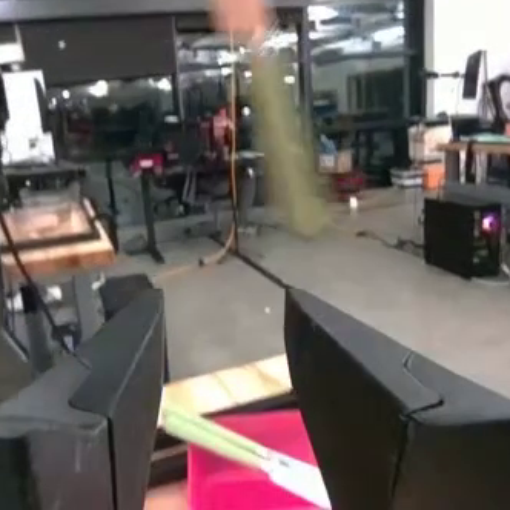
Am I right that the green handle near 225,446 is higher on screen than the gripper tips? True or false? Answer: False.
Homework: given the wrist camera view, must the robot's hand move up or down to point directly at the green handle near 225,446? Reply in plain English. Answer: Head down to aim at the green handle near 225,446.
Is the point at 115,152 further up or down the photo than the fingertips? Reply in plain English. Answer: In the photo, the point at 115,152 appears further up.
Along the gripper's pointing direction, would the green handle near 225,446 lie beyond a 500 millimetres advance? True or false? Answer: false
